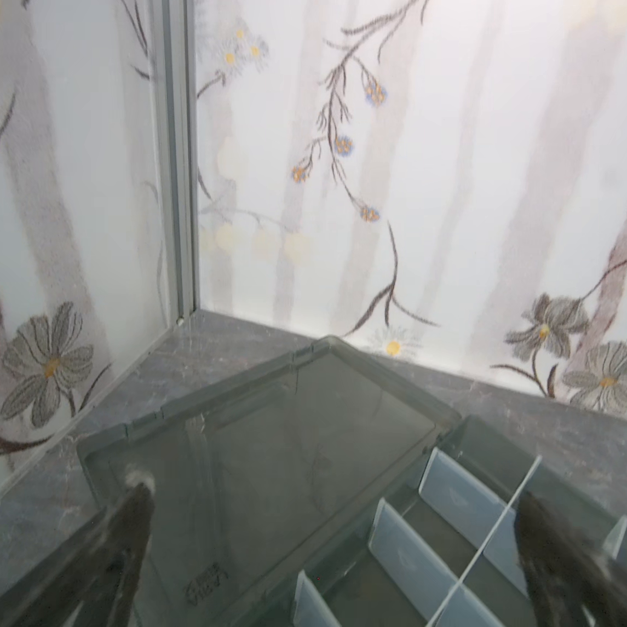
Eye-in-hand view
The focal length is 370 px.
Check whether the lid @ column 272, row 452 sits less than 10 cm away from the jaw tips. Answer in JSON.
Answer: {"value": false}
